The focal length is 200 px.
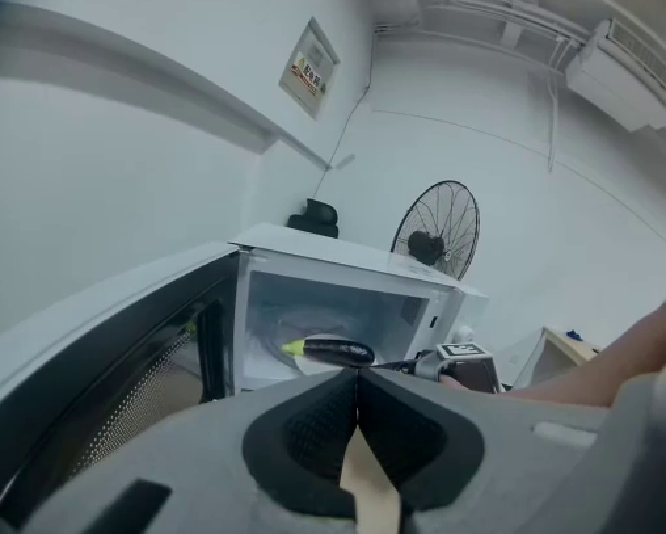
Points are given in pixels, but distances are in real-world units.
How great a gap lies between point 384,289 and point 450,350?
0.420 feet

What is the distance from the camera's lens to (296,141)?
1167 mm

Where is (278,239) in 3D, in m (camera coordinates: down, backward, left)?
(-0.043, -0.309, 0.086)

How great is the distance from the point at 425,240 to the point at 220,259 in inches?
42.30

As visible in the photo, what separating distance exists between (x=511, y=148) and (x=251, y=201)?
2.052 metres

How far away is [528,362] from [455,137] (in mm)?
2110

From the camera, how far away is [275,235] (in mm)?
346

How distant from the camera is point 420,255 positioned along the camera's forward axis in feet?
3.472

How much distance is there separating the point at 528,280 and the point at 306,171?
201.8cm

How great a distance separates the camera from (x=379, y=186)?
1.584 m

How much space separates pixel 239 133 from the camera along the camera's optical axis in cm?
92.8

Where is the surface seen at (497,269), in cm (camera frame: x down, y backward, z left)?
(1.2, -129.3, -132.7)

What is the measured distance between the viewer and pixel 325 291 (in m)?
0.554

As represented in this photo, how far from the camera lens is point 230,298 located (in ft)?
0.708

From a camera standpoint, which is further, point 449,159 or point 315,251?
point 449,159

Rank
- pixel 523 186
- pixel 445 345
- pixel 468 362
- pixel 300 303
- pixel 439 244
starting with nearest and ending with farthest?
1. pixel 468 362
2. pixel 445 345
3. pixel 300 303
4. pixel 439 244
5. pixel 523 186

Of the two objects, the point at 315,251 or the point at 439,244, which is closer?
the point at 315,251

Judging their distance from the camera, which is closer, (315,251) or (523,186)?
(315,251)

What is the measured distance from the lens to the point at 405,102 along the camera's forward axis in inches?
55.41

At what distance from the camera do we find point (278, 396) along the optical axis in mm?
73

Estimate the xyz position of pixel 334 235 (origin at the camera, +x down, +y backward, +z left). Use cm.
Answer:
(-27.5, -171.8, -1.5)

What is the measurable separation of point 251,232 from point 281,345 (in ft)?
0.733

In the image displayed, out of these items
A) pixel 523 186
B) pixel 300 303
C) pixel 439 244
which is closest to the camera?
pixel 300 303
